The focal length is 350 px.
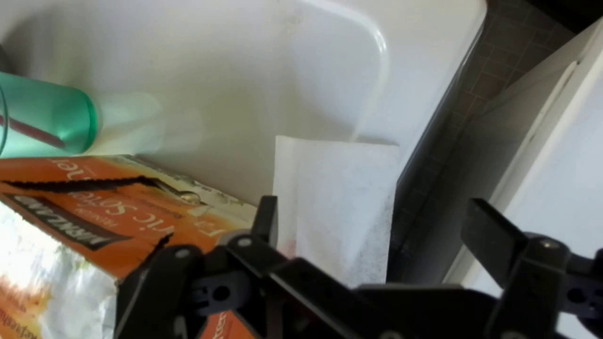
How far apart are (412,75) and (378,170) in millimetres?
63

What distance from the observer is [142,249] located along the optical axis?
0.16 m

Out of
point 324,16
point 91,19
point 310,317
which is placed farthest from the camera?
point 91,19

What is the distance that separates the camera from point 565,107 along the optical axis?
0.19 m

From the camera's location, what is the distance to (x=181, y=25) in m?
0.28

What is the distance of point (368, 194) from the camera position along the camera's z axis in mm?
228

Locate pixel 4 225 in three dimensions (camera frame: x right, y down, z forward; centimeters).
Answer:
(-14.5, 2.7, 16.8)

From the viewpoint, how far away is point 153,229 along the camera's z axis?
0.599ft

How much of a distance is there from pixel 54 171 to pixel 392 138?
0.22 metres

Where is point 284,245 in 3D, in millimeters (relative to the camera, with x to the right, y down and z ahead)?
(-13, 46, 215)

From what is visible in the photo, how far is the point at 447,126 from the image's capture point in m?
1.02

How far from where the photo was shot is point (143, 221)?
18.9cm

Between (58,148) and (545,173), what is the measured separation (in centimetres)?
37.1

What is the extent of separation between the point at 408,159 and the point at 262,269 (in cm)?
15.1

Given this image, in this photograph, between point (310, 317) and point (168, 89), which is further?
point (168, 89)

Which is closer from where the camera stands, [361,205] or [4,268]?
[4,268]

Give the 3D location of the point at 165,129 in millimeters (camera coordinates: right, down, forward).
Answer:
(-119, -35, 296)

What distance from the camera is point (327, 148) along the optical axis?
225 millimetres

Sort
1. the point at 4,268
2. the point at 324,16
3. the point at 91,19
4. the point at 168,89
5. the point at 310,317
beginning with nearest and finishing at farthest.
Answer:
the point at 310,317 → the point at 4,268 → the point at 324,16 → the point at 168,89 → the point at 91,19

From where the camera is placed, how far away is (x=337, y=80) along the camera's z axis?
9.23 inches

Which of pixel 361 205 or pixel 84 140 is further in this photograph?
pixel 84 140

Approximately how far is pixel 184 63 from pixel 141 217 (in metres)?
0.14

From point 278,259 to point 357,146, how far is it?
136mm
